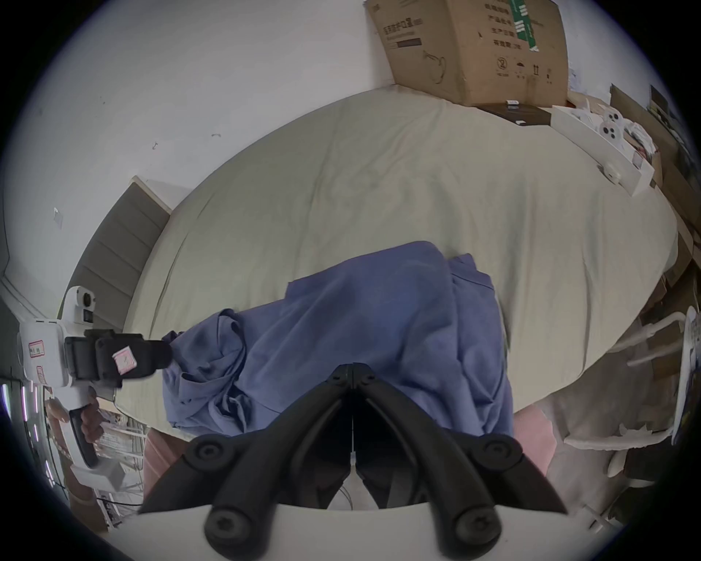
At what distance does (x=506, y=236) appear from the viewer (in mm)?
183

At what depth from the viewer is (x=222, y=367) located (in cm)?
21.8

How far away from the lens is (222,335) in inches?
9.17

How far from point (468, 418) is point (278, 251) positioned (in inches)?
11.70

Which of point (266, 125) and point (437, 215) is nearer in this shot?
point (437, 215)

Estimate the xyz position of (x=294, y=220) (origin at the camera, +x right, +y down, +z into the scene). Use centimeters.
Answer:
(-8.9, -9.8, 31.6)

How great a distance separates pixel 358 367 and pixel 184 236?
719mm

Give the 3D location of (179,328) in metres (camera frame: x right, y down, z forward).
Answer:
(-0.333, 0.092, 0.307)

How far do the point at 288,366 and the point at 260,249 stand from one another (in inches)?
8.18

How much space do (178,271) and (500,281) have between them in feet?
2.139

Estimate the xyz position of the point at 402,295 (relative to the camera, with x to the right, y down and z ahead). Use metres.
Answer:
(0.043, 0.012, 0.171)

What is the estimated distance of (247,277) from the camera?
0.291 metres

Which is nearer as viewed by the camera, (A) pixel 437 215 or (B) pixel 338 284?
(B) pixel 338 284

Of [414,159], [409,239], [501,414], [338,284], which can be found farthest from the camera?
[414,159]

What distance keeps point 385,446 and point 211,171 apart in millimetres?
1344

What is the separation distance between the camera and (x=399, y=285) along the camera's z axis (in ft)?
0.581

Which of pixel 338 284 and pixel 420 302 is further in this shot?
pixel 338 284

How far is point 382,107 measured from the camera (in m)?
0.491

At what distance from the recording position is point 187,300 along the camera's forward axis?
0.335 meters

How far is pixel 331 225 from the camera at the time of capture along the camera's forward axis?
0.277 meters

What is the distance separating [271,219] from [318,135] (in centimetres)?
35.8

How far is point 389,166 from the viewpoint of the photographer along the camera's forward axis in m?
0.306

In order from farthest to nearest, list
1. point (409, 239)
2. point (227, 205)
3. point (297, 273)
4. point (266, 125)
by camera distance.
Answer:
point (266, 125) → point (227, 205) → point (297, 273) → point (409, 239)
